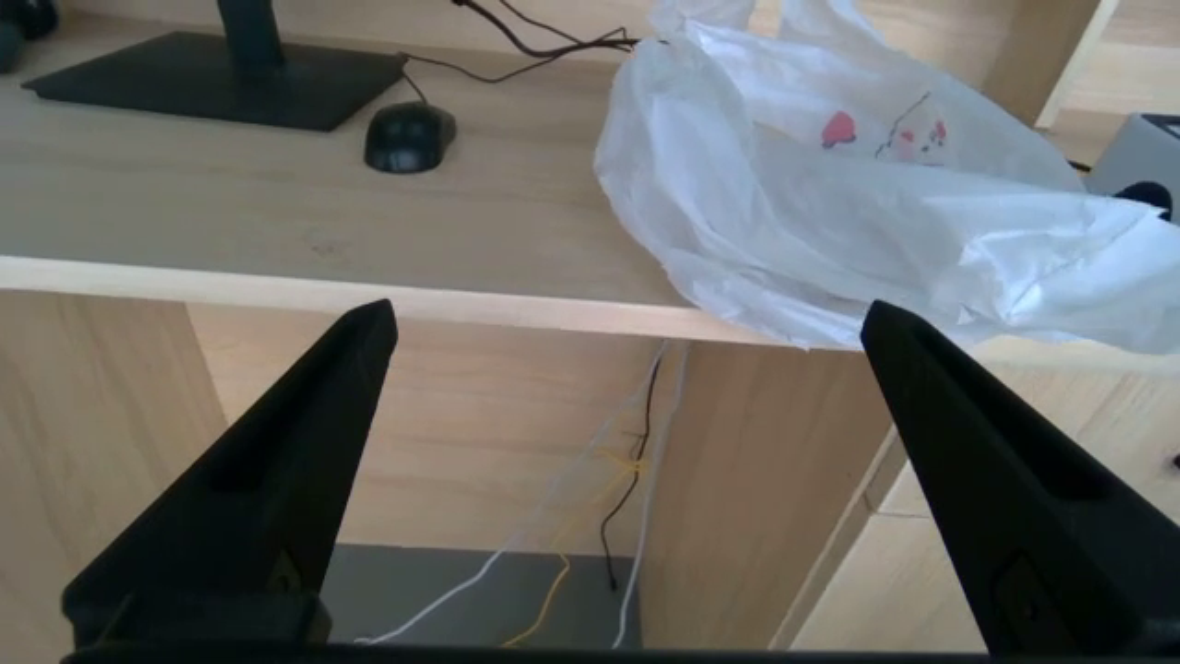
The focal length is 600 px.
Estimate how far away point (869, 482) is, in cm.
38.5
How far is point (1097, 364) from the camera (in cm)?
29.8
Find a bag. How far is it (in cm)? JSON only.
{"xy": [825, 183], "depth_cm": 22.4}
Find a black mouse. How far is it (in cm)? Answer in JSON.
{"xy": [412, 128], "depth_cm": 38.9}
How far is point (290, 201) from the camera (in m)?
0.340
